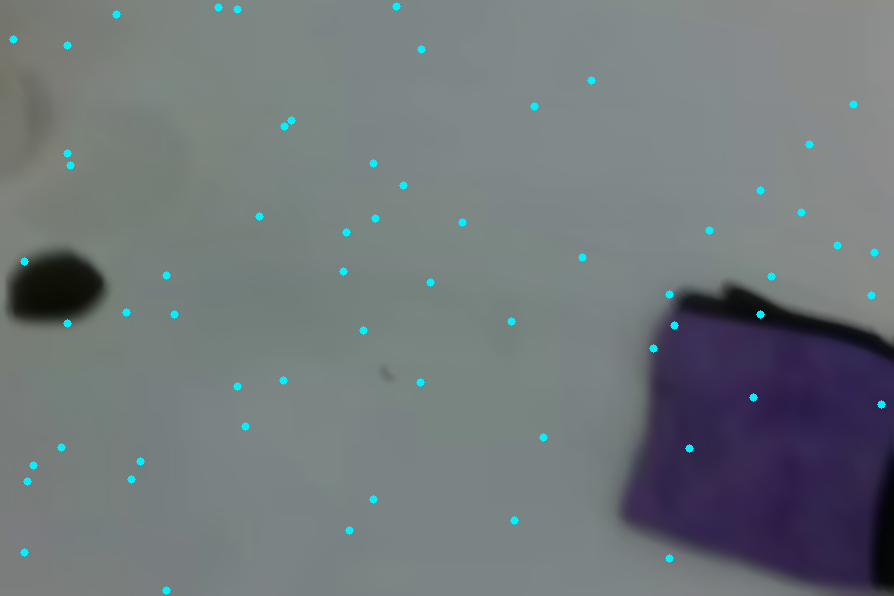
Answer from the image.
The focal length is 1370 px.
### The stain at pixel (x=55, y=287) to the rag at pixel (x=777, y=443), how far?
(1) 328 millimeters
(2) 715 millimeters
1

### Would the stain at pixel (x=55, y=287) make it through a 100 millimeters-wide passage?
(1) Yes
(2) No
1

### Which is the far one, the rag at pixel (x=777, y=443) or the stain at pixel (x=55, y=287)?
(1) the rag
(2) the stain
2

